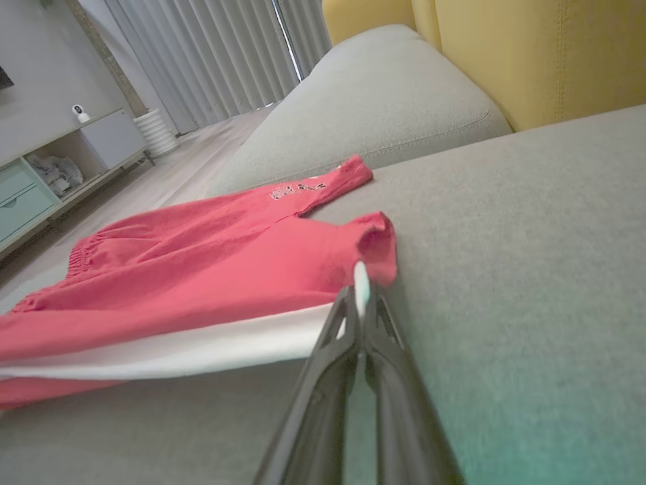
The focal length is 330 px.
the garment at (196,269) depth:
0.25 m
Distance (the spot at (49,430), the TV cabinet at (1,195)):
2.45 m
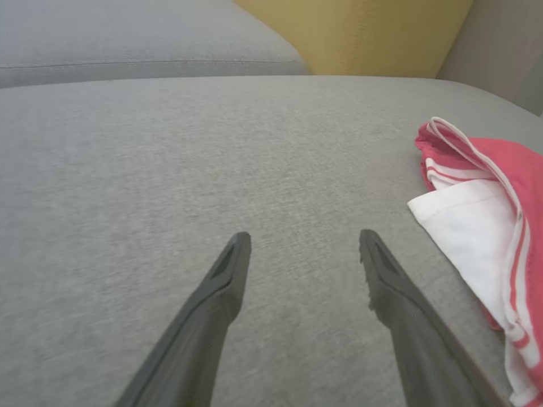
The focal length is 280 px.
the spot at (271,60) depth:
0.52 m
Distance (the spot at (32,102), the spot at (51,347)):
0.21 m
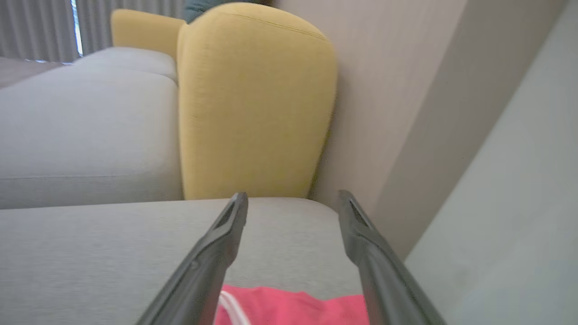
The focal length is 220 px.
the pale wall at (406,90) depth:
0.35 m
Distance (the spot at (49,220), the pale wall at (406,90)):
0.53 m
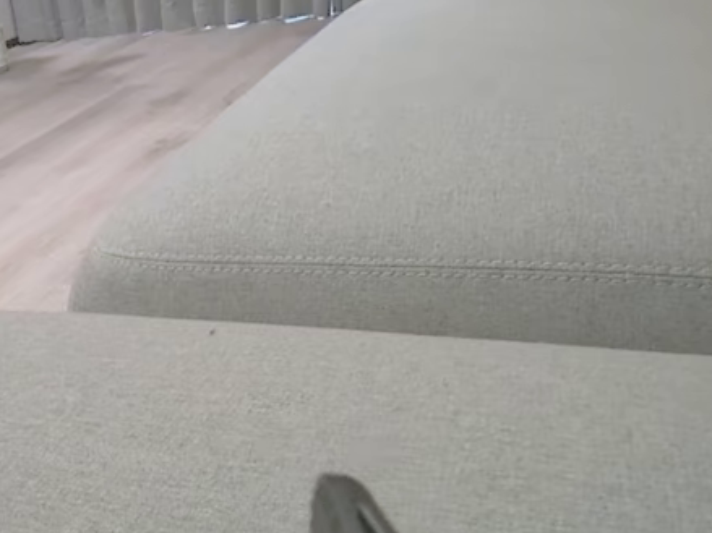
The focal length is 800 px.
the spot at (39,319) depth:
0.37 m
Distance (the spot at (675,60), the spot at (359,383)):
0.54 m
